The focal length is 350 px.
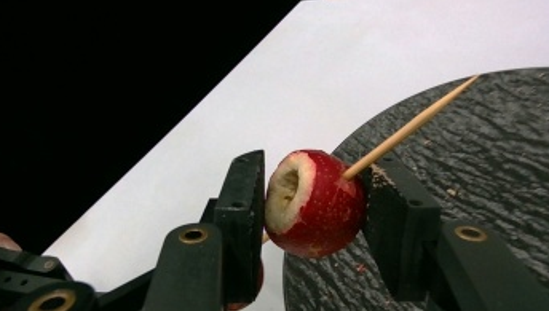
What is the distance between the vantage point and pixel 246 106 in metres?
0.41

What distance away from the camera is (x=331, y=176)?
9.1 centimetres

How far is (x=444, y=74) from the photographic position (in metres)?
0.27

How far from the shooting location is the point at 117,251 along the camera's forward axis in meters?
0.36

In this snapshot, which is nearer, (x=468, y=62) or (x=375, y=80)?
(x=468, y=62)

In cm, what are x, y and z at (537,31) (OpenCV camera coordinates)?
(18.8, -8.9, 24.1)

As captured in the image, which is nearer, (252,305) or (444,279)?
(444,279)

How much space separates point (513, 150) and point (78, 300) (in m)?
0.20

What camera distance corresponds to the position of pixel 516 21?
258 mm

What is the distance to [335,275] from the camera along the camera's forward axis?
0.611 feet

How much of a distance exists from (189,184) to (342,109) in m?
0.18

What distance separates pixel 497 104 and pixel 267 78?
28.1 centimetres

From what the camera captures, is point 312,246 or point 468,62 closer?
point 312,246

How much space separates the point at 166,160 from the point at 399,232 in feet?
1.29

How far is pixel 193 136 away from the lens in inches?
17.15

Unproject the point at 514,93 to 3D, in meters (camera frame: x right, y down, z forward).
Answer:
(0.137, -0.036, 0.193)

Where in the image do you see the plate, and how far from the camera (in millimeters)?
[527,179], 165 millimeters

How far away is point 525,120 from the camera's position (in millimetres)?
182
